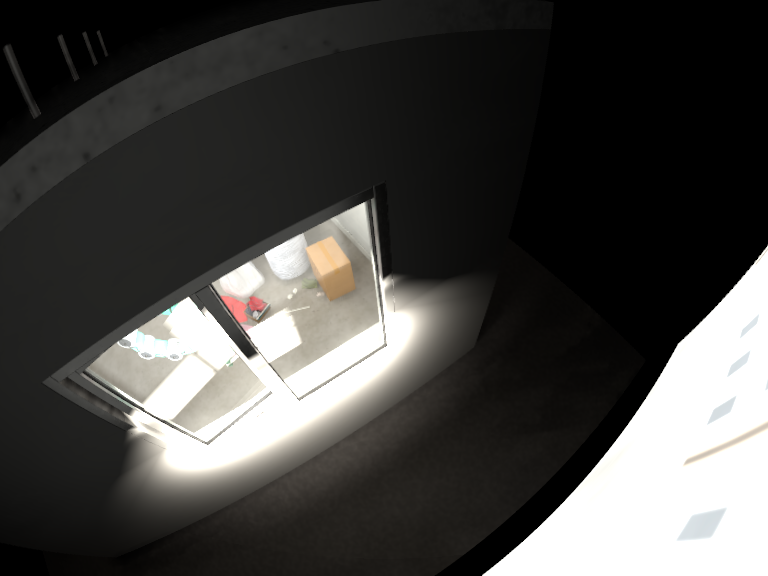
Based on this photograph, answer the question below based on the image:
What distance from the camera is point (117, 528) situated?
1490 mm

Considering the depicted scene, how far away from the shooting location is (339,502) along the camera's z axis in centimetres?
230.4

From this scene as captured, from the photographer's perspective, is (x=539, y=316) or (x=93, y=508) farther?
(x=539, y=316)

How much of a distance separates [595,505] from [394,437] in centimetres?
163.2

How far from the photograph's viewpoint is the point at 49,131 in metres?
0.401

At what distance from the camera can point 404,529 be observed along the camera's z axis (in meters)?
2.150

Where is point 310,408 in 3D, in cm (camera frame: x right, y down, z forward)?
(-42.4, 69.4, 187.5)

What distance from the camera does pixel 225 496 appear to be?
2.091 m

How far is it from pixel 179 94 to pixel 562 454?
125.61 inches

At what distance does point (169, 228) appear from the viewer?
0.738 meters

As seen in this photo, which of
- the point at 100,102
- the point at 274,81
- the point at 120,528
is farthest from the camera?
the point at 120,528

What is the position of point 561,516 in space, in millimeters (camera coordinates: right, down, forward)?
(1318, 1697, 1929)

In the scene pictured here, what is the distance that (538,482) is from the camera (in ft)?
7.426

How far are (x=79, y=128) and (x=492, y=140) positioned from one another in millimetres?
1360

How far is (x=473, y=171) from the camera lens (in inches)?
52.28

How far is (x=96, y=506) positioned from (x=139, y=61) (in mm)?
2207

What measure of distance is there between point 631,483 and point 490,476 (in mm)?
1155

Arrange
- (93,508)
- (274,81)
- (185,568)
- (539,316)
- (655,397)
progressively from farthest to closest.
1. (539,316)
2. (655,397)
3. (185,568)
4. (93,508)
5. (274,81)

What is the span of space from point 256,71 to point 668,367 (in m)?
4.018

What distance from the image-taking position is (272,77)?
65.3 cm

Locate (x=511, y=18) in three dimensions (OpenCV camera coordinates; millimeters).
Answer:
(436, -922, 870)

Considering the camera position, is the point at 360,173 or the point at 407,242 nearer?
the point at 360,173
